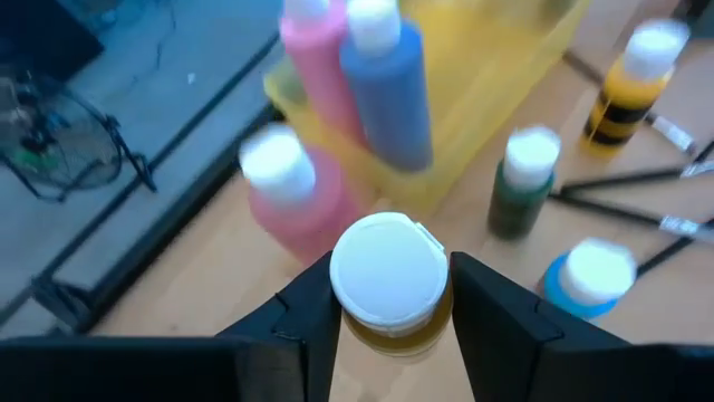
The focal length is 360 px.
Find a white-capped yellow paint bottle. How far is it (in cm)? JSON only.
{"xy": [389, 278], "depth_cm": 8.3}
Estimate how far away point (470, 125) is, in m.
0.26
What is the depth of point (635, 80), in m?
0.23
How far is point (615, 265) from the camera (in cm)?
16.2
